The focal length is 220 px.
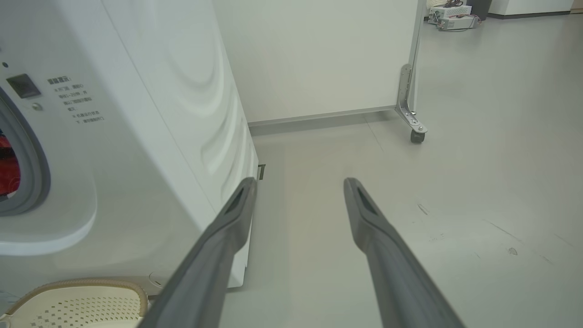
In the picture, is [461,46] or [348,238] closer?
[348,238]

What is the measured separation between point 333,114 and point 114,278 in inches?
34.40

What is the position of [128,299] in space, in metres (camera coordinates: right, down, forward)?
(-0.314, 0.233, 0.427)

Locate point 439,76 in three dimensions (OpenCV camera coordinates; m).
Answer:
(0.909, -0.625, 1.312)

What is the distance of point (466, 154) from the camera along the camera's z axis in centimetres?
76.0

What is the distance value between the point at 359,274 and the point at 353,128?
2.174ft

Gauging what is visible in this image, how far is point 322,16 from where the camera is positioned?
2.357ft

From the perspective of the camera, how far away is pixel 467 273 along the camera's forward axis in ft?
1.577

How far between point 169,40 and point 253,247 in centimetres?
48.5

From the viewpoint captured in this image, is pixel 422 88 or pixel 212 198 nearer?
pixel 212 198

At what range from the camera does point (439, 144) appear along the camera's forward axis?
82.3 centimetres

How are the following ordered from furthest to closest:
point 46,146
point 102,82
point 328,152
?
1. point 328,152
2. point 46,146
3. point 102,82

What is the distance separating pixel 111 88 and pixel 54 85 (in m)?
0.050

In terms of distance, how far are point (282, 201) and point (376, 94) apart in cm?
58.3

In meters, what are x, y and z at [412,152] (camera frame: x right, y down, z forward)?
(0.454, -0.102, 0.810)

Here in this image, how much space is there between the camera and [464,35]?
6.805 feet

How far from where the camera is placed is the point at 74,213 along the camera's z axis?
0.336 metres

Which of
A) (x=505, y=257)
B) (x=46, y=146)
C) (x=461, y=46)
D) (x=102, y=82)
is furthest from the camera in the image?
(x=461, y=46)

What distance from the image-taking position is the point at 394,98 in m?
0.900

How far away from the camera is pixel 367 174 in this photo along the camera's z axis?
2.492 ft

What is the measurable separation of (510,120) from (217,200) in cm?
118.7

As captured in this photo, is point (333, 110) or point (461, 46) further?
point (461, 46)

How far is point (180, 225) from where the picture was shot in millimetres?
340
